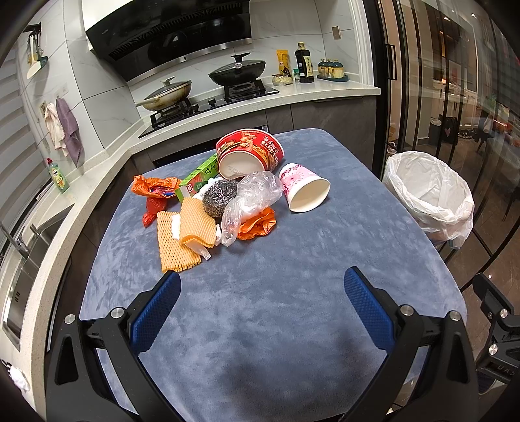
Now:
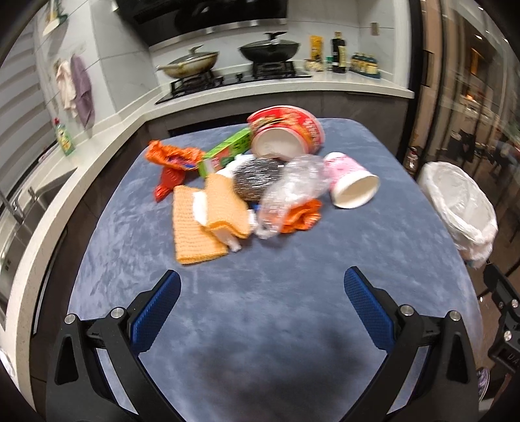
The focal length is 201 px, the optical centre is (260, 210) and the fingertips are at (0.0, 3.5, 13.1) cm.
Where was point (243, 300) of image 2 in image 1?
[215, 298]
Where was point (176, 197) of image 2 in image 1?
[159, 221]
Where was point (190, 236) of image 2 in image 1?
[172, 251]
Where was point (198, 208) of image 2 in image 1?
[175, 228]
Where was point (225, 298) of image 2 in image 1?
[200, 297]
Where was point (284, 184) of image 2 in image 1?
[238, 199]
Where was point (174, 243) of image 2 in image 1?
[160, 258]
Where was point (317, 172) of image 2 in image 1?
[266, 185]
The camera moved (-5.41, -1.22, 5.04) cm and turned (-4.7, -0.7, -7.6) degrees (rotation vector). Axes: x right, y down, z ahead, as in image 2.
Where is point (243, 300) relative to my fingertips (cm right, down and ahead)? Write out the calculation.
Same point in image 1: (215, 298)
Lens distortion: too large to triangulate
Depth by eye ≈ 21.3 cm
Right of the camera ≈ -2.0 cm
Down from the camera ≈ 10.3 cm
Offset = (right, down, depth) - fingertips = (-2.0, 10.3, 21.3) - (0.0, 3.5, 13.1) = (-2.0, 6.8, 8.2) cm
Between the fingers? no
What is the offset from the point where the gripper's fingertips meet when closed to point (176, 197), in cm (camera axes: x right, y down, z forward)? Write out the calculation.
Same point in image 1: (159, 221)
Lens distortion: too large to triangulate
Depth by eye ≈ 29.4 cm
Right of the camera ≈ -13.2 cm
Down from the camera ≈ -2.2 cm
Offset = (right, down, depth) - fingertips = (-13.2, -2.2, 29.4) - (0.0, 3.5, 13.1) = (-13.2, -5.7, 16.3) cm
Between the fingers? no
